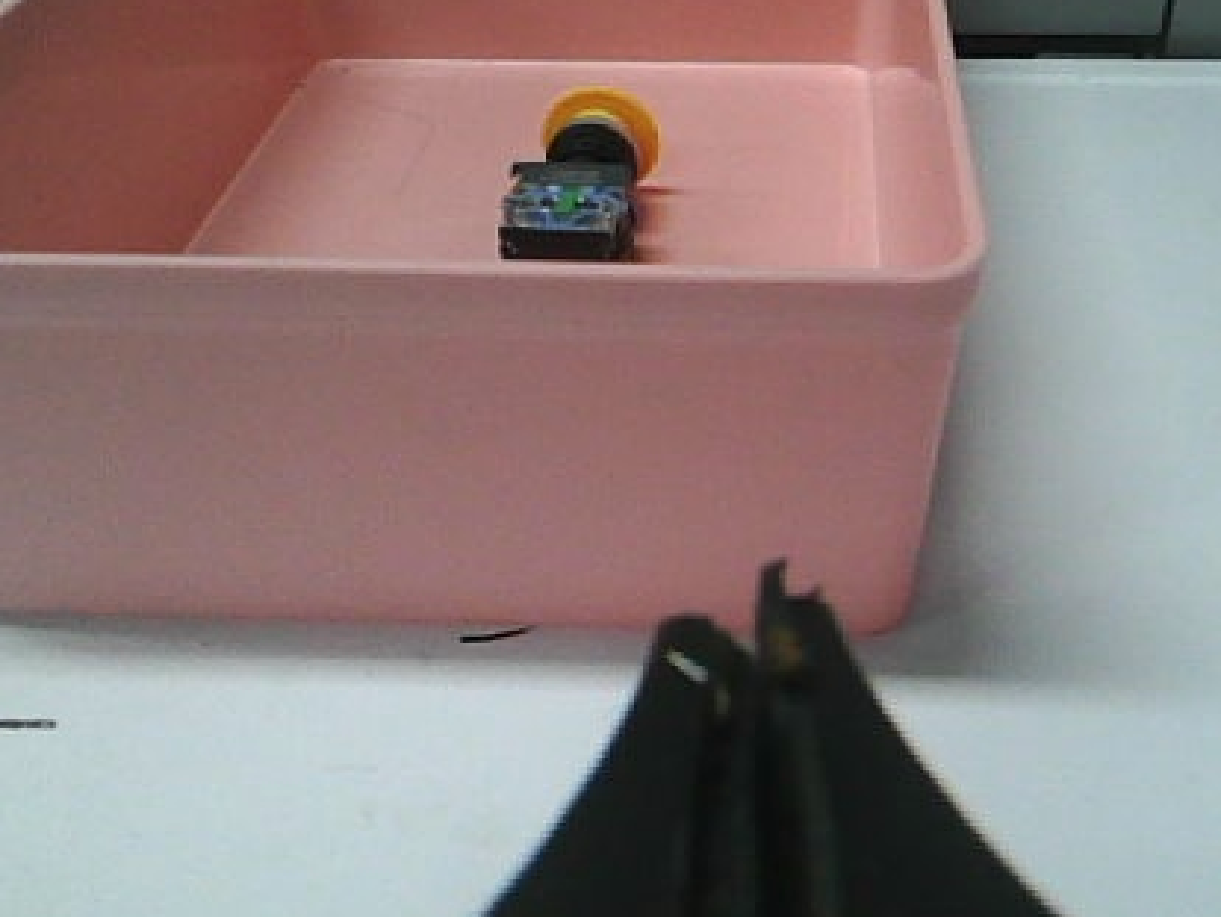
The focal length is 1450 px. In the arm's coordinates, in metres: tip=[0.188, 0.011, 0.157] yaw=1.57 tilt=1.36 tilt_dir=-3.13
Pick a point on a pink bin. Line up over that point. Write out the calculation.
Pink bin: at (157, 314)
Going straight down, the gripper lands: below the image
Gap right in the image ≈ -0.111 m
Gap up in the image ≈ 0.149 m
Image right, in the arm's axes = (cos(yaw), sin(yaw)) = (cos(1.57), sin(1.57)) = (0.001, 1.000)
Image up, in the arm's axes = (-sin(yaw), cos(yaw)) = (-1.000, 0.001)
Move = gap right * image right + gap up * image up = -0.111 * (0.001, 1.000) + 0.149 * (-1.000, 0.001) = (-0.149, -0.111) m
New position = tip + move = (0.188, 0.011) + (-0.149, -0.111) = (0.039, -0.100) m
Length of the move = sqrt((-0.149)^2 + (-0.111)^2) = 0.186 m
Lined up before the move (within 0.02 m)? 0.186 >= 0.02, so no
